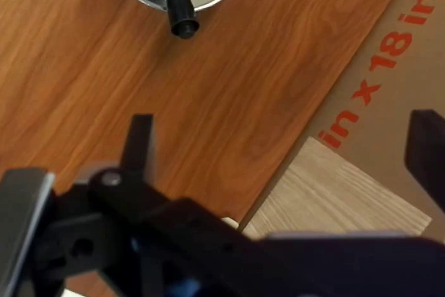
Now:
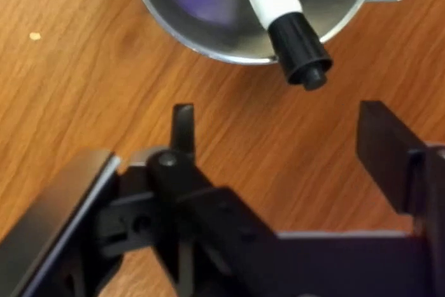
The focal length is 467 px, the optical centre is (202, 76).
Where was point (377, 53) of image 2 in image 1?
[251, 18]
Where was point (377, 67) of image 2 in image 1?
[251, 27]
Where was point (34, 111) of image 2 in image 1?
[9, 54]
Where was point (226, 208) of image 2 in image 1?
on the gripper
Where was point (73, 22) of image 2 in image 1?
out of view
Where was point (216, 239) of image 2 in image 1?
on the gripper
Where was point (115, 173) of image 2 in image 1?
on the gripper
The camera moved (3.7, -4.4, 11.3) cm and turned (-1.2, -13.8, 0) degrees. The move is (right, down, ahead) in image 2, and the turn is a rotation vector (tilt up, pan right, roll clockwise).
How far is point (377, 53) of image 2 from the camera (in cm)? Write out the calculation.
Same point in image 1: (251, 18)
Lens distortion: small
Corrected for the turn = (251, 18) rotated by (1.2, 13.8, 0) degrees = (370, 4)
Parallax in y = 4 - 53 = -49 px
Pixels from centre = 4 - 76 = -72 px
Depth = (focal length * move down - pixels from centre * move ahead) / parallax = (467 * (-4.4) - (-72) * 11.3) / (-49) = (-2054.8 - (-813.6)) / (-49) = -1241.2 / (-49) = 25.3 cm
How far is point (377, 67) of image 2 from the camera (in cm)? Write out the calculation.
Same point in image 1: (251, 27)
Lens distortion: small
Corrected for the turn = (251, 27) rotated by (1.2, 13.8, 0) degrees = (370, 14)
Parallax in y = 14 - 67 = -53 px
Pixels from centre = 14 - 76 = -62 px
Depth = (focal length * move down - pixels from centre * move ahead) / parallax = (467 * (-4.4) - (-62) * 11.3) / (-53) = (-2054.8 - (-700.6)) / (-53) = -1354.2 / (-53) = 25.6 cm
